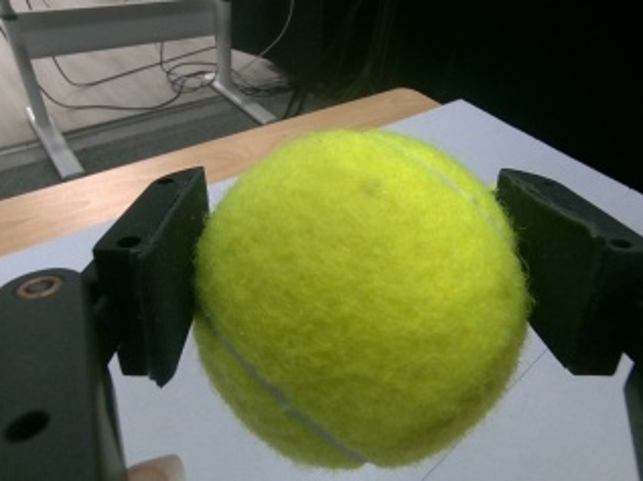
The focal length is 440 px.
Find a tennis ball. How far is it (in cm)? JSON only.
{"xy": [360, 283], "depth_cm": 7.6}
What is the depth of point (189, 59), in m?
2.326
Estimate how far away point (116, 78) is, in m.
2.087
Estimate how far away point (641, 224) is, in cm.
46.5
